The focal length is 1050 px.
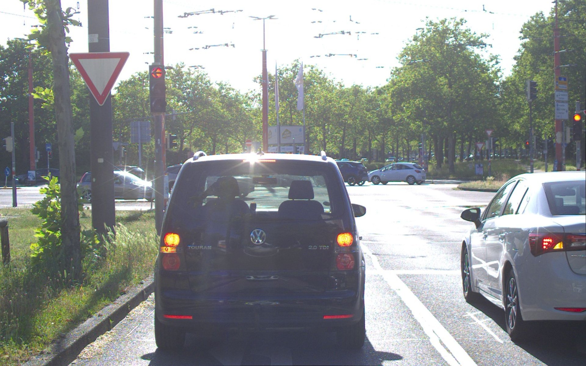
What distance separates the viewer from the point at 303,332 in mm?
8221

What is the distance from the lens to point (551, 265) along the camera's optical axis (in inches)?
327

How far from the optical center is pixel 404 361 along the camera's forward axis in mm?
8260

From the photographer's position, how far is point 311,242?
799 cm

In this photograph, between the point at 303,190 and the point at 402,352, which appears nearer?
the point at 303,190

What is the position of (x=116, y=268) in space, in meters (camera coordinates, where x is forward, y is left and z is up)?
(13.04, 2.17, -1.11)

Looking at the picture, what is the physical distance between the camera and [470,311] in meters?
11.1

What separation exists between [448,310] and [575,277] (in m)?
2.95

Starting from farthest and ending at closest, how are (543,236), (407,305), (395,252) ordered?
1. (395,252)
2. (407,305)
3. (543,236)

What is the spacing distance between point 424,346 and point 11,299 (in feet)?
12.6

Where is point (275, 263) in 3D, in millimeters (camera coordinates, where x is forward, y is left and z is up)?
(8014, 119, -645)

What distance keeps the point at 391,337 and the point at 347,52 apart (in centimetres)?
2786

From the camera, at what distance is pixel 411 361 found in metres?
8.22

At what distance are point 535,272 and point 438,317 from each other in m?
2.17

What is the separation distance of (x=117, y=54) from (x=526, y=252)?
7570mm

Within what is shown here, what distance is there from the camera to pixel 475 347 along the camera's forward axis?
8.79 meters

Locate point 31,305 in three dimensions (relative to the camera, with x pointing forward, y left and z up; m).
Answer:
(9.46, 2.35, -1.14)

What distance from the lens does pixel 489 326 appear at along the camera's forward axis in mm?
9987

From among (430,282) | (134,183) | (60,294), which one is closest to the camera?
(60,294)

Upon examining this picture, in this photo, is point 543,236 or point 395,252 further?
point 395,252

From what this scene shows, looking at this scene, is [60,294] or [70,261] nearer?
[60,294]

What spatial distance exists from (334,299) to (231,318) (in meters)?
0.80

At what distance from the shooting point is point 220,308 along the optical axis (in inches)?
313
